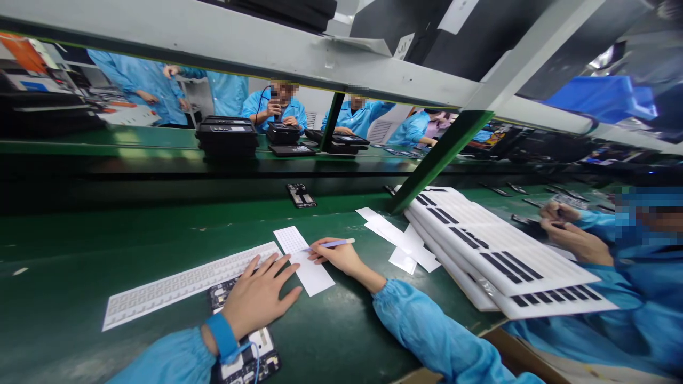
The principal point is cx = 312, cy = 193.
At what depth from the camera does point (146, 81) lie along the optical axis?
1273 millimetres

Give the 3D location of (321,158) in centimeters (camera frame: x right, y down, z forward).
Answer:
(5.7, -29.1, 106.3)

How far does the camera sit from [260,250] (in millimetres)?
384

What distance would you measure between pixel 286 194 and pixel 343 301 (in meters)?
0.425

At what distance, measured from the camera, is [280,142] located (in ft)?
3.302

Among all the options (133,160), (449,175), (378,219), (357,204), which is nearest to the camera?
(378,219)

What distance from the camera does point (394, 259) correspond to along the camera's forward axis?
422 millimetres

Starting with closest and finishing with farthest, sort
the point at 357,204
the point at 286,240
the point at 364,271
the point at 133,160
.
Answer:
the point at 364,271 → the point at 286,240 → the point at 357,204 → the point at 133,160

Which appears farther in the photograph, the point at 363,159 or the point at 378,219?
the point at 363,159

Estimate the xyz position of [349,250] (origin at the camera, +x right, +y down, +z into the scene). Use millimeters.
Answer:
(78, 163, 356)

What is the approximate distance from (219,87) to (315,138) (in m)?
0.942

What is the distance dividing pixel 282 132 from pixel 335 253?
3.005 ft

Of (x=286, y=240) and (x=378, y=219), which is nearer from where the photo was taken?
(x=286, y=240)

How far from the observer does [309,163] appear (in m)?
1.101

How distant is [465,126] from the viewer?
35.0 cm

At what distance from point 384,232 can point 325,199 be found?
242mm

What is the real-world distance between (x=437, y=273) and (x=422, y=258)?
47 millimetres

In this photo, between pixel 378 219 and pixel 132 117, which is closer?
pixel 378 219

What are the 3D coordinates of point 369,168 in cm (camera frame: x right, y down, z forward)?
(46.9, -25.9, 137.2)

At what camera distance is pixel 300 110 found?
50.25 inches

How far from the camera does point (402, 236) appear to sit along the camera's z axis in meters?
0.500

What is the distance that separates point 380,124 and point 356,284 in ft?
10.372

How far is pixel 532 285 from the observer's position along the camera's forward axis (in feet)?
1.087
